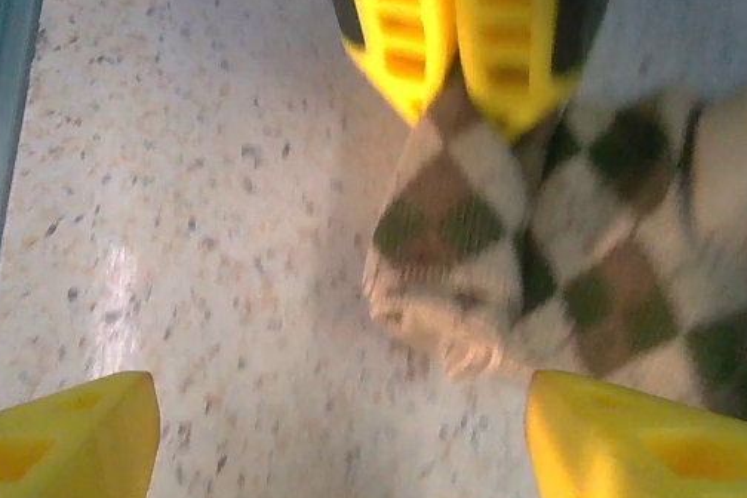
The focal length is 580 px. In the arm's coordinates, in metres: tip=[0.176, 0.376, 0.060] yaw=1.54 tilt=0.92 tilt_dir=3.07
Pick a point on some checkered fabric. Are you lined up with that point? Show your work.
Checkered fabric: at (623, 248)
Going straight down, the gripper lands at: (331, 425)
Gap right in the image ~ 0.075 m
Gap up in the image ~ 0.042 m
Image right, in the arm's axes = (cos(yaw), sin(yaw)) = (cos(1.54), sin(1.54)) = (0.031, 1.000)
Image up, in the arm's axes = (-sin(yaw), cos(yaw)) = (-1.000, 0.031)
Move = gap right * image right + gap up * image up = 0.075 * (0.031, 1.000) + 0.042 * (-1.000, 0.031) = (-0.040, 0.076) m
Goal = tip + move = (0.176, 0.376) + (-0.040, 0.076) = (0.136, 0.452) m
Distance to move = sqrt((-0.040)**2 + 0.076**2) = 0.086 m
Lined up (within 0.02 m)? 0.086 >= 0.02, so no
